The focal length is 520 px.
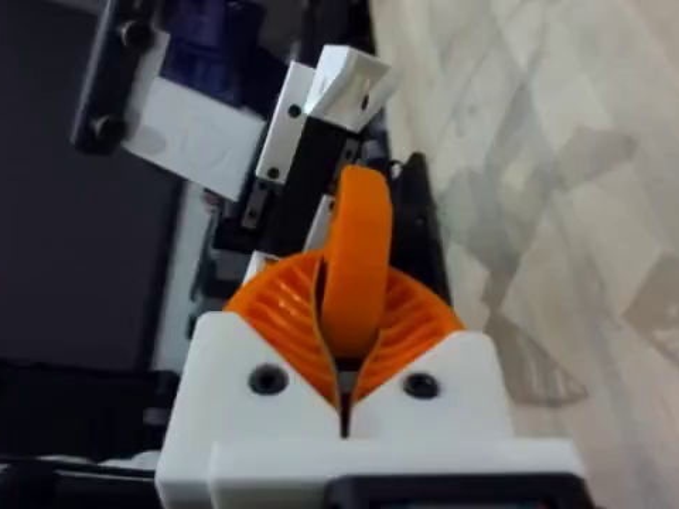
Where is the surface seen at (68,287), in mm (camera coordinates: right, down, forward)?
(-758, 93, 1433)

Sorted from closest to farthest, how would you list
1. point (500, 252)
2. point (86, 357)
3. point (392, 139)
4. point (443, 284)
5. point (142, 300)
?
point (500, 252) → point (443, 284) → point (392, 139) → point (86, 357) → point (142, 300)

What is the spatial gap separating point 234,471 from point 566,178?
0.31 metres

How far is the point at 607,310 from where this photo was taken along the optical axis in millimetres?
295

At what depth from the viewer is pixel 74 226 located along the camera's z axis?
150.8cm

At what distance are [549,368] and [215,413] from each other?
26.0 centimetres

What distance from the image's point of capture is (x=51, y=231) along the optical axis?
58.21 inches

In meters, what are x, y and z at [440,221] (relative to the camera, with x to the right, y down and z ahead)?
(0.101, -0.033, 0.520)

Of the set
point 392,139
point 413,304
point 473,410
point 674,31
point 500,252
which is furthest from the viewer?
point 392,139

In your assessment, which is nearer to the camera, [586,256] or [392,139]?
[586,256]

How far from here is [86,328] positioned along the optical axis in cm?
140.6

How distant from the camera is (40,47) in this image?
5.681ft

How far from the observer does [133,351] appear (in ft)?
4.70

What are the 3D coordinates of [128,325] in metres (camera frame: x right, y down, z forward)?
(-0.597, 0.202, 1.450)

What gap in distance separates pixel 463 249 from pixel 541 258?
0.11m

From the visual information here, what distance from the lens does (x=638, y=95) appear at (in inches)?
12.03

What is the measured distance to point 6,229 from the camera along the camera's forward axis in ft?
4.71

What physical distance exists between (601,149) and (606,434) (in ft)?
0.56

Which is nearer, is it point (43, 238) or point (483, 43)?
point (483, 43)

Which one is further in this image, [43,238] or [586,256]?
[43,238]

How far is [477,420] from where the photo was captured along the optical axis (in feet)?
0.44

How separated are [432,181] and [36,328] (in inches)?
48.87

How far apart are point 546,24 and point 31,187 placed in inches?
60.71
